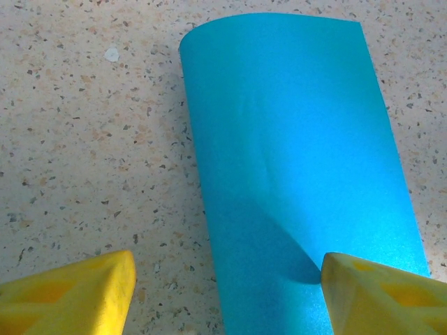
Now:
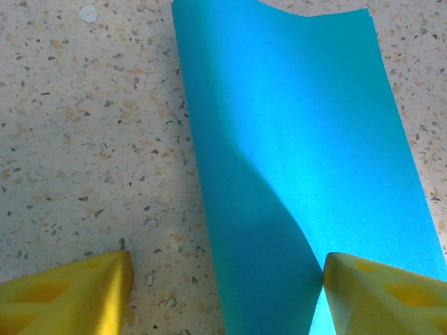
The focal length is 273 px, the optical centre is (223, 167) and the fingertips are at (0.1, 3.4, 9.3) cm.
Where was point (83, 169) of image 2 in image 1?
[105, 179]
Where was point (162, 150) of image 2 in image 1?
[168, 165]
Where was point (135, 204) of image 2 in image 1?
[146, 208]
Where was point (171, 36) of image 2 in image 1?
[177, 75]
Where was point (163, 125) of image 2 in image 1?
[170, 145]
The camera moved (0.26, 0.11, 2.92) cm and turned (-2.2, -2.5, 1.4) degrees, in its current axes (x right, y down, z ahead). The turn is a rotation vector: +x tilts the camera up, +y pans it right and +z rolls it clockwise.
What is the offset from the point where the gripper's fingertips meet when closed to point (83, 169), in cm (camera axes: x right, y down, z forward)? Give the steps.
Same point in image 1: (105, 179)
Lens distortion: small
Corrected for the turn = (105, 179) rotated by (2.2, 2.5, -1.4) degrees = (119, 171)
Shift in x = 119 − 83 = 36 px
Pixels from centre = 119 − 223 = -104 px
Depth = (focal length × move right − pixels from centre × move ahead) / shift = (273 × 0.26 − (-104) × 2.92) / 36 = (70.98 − (-303.68)) / 36 = 374.66 / 36 = 10.4 cm
Right of the camera = (x − centre x) × depth / focal length = (83 − 223) × 10.4 / 273 = -5.3 cm
Down from the camera = (y − centre y) × depth / focal length = (169 − 167) × 10.4 / 273 = 0.1 cm
From the fingertips = (right, down, depth) − fingertips = (-5.3, 0.1, 10.4) − (0.1, 3.4, 9.3) = (-5.4, -3.3, 1.1) cm
Between the fingers? no
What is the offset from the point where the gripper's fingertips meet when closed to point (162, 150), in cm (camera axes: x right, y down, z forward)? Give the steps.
Same point in image 1: (168, 165)
Lens distortion: small
Corrected for the turn = (168, 165) rotated by (2.2, 2.5, -1.4) degrees = (180, 156)
Shift in x = 180 − 162 = 18 px
Pixels from centre = 180 − 223 = -43 px
Depth = (focal length × move right − pixels from centre × move ahead) / shift = (273 × 0.26 − (-43) × 2.92) / 18 = (70.98 − (-125.56)) / 18 = 196.54 / 18 = 10.9 cm
Right of the camera = (x − centre x) × depth / focal length = (162 − 223) × 10.9 / 273 = -2.4 cm
Down from the camera = (y − centre y) × depth / focal length = (150 − 167) × 10.9 / 273 = -0.7 cm
From the fingertips = (right, down, depth) − fingertips = (-2.4, -0.7, 10.9) − (0.1, 3.4, 9.3) = (-2.5, -4.1, 1.6) cm
Between the fingers? no
